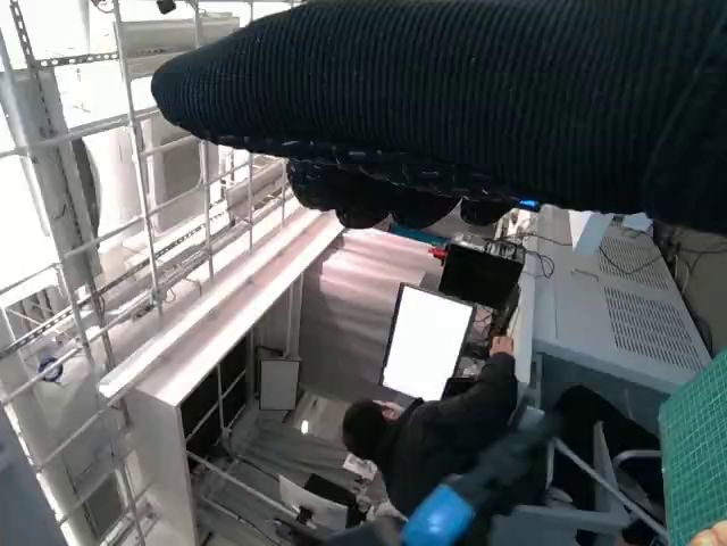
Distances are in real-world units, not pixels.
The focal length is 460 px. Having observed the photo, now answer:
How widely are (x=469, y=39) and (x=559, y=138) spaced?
0.056ft

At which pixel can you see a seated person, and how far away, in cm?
(437,437), 120.4 cm

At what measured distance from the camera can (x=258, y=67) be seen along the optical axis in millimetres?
70

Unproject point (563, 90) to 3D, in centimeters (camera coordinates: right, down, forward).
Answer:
(2.5, -2.2, 5.6)

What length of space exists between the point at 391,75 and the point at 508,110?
0.016 metres

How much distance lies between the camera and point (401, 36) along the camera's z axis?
61mm

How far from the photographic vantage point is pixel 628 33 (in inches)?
2.07

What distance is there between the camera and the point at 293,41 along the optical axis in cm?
6.8

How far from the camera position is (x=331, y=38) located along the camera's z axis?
6.5cm

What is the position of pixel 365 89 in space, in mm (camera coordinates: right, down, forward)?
(0, -26, 64)

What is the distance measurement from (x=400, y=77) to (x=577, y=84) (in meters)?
0.022

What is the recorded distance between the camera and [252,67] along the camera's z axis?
0.071 m

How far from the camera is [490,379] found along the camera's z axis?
119.6 centimetres

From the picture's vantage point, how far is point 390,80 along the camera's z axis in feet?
0.205
